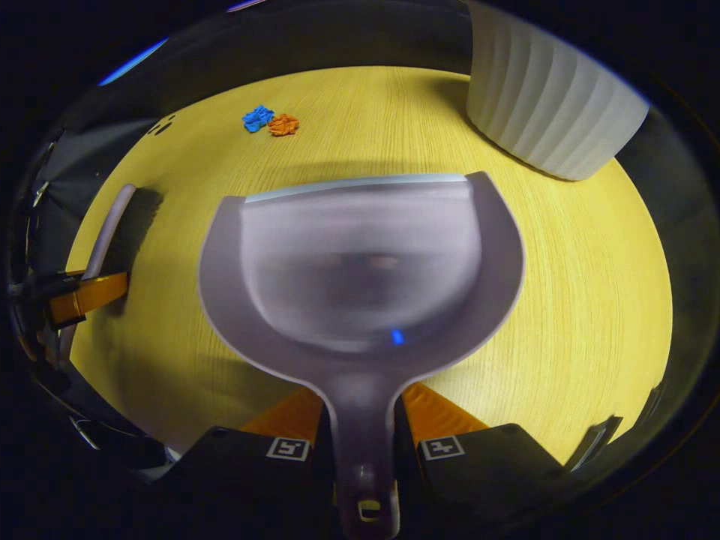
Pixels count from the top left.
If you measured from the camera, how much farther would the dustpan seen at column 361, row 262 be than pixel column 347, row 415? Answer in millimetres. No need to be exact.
76 mm.

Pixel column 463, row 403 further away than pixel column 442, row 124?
No.

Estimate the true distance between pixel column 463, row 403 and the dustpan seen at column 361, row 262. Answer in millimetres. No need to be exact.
137 mm.

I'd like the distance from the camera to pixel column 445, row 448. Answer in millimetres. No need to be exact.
58 mm.

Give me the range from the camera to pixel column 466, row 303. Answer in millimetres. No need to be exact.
155 mm.

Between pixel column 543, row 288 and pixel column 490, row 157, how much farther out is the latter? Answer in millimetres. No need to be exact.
49 mm.

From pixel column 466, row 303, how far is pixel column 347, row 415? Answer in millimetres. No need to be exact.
112 mm.

